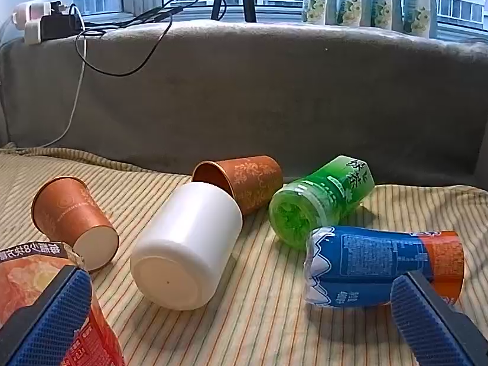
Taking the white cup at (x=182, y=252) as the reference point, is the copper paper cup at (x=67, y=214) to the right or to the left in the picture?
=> left
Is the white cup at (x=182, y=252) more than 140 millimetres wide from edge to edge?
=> nope
